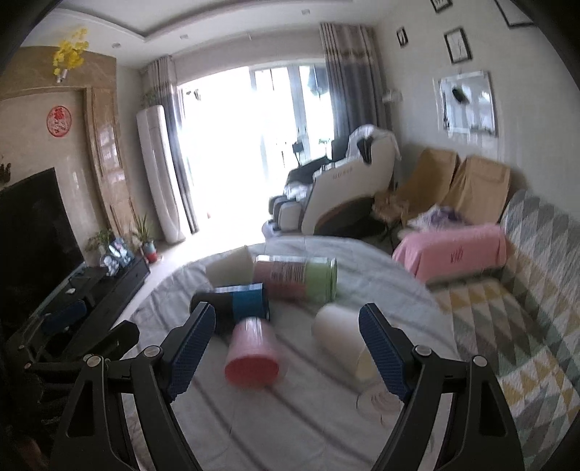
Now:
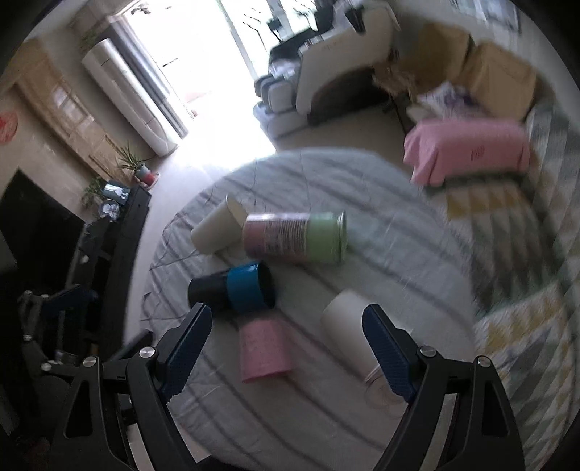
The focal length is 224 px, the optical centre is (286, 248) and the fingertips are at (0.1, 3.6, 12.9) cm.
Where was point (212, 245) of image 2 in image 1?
[220, 279]
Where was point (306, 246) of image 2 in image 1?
[305, 278]
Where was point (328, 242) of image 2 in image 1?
[323, 274]
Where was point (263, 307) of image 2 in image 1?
[262, 317]
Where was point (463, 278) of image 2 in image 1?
[439, 312]
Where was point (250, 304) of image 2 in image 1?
[251, 313]
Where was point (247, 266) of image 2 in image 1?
[253, 285]
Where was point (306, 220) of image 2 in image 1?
[306, 260]
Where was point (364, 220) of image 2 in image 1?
[351, 278]
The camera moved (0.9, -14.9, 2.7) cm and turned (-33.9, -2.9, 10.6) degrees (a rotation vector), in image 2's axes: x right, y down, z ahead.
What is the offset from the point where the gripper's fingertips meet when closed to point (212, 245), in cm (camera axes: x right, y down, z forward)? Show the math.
Match in image 1: (220, 279)
Lens distortion: small
Corrected for the turn = (220, 279) rotated by (33.9, 2.9, -10.6) degrees = (222, 152)
Disparity in y = 152 - 245 = -93 px
Pixels from centre = 152 - 248 = -96 px
Depth = (focal length * move down - pixels from centre * move ahead) / disparity = (224 * (-14.9) - (-96) * 2.7) / (-93) = (-3337.6 - (-259.2)) / (-93) = -3078.4 / (-93) = 33.1 cm
Right of the camera: about -11.3 cm
Down from the camera: about -0.5 cm
From the fingertips = (right, down, depth) - fingertips = (-11.3, -0.5, 33.1) - (0.1, 3.6, 12.9) = (-11.4, -4.1, 20.2) cm
Would closing now pinch that exact spot? no
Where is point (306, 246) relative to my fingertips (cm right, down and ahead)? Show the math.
Match in image 1: (305, 278)
Lens distortion: small
Corrected for the turn = (305, 278) rotated by (33.9, 2.9, -10.6) degrees = (312, 132)
Disparity in y = 132 - 246 = -114 px
Pixels from centre = 132 - 248 = -116 px
Depth = (focal length * move down - pixels from centre * move ahead) / disparity = (224 * (-14.9) - (-116) * 2.7) / (-114) = (-3337.6 - (-313.2)) / (-114) = -3024.4 / (-114) = 26.5 cm
Right of the camera = (x - centre x) * depth / focal length = (306 - 286) * 26.5 / 224 = 2.4 cm
Down from the camera = (y - centre y) * depth / focal length = (246 - 248) * 26.5 / 224 = -0.2 cm
From the fingertips = (right, down, depth) - fingertips = (2.4, -0.2, 26.5) - (0.1, 3.6, 12.9) = (2.3, -3.8, 13.6) cm
Would closing now pinch that exact spot? no
